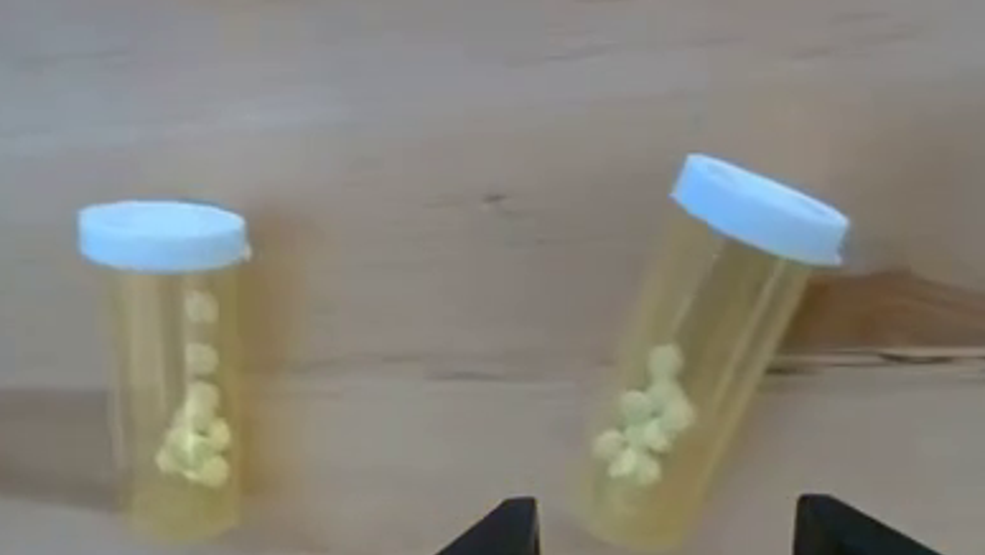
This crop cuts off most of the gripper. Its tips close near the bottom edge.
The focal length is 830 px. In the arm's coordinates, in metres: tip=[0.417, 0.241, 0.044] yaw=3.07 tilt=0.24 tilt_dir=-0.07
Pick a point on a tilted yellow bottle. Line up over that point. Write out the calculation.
Tilted yellow bottle: at (693, 362)
Spot straight below the gripper: (720, 405)
Offset right in the image ≈ -0.006 m
Offset up in the image ≈ 0.008 m
Image right, in the arm's axes = (cos(yaw), sin(yaw)) = (cos(3.07), sin(3.07)) = (-0.997, 0.072)
Image up, in the arm's axes = (-sin(yaw), cos(yaw)) = (-0.072, -0.997)
Move = offset right × image right + offset up × image up = -0.006 × (-0.997, 0.072) + 0.008 × (-0.072, -0.997) = (0.005, -0.008) m
New position = tip + move = (0.417, 0.241) + (0.005, -0.008) = (0.422, 0.233) m
Length of the move = √(0.005² + (-0.008)²) = 0.009 m
Lined up already (within 0.02 m)? 0.009 < 0.02, so yes
